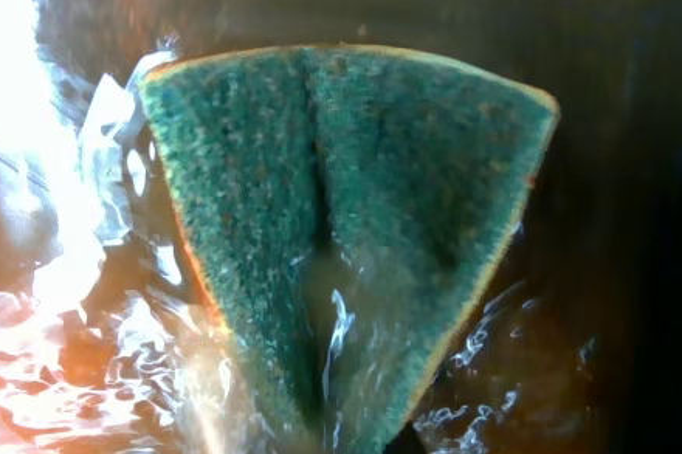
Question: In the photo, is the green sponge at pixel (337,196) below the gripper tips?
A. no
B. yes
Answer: A

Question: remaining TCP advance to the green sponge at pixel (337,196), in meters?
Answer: 0.009m.

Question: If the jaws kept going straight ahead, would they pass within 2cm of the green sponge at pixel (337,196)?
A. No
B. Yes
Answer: A

